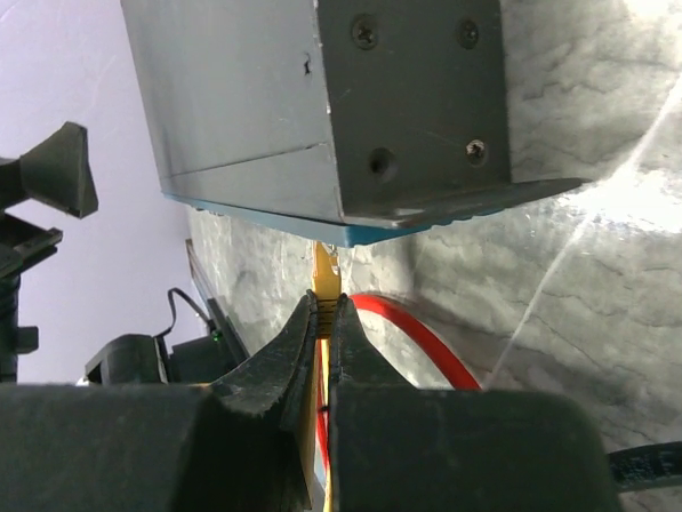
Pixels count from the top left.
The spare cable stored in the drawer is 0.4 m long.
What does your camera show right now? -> Your black gripper is holding a thin yellow piece up against the blue edge of a dark grey box, with a grey marbled surface, a curved red band and some black equipment behind it.
Is the yellow plug located at <327, 292> less than 70 mm out from the lens? -> No
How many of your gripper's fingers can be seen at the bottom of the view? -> Two.
Work out how far the point at <454, 31> is from the camera's viewpoint. (Unit: mm) Answer in a sentence. -> Measured from the camera, the point at <454, 31> is 90 mm away.
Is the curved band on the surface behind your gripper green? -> No, it's red.
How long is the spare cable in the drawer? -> The spare cable in the drawer is 0.4 m long.
Work out how far the point at <367, 233> is from the camera's viewpoint. (Unit: mm) Answer in a sentence. -> Measured from the camera, the point at <367, 233> is 89 mm away.
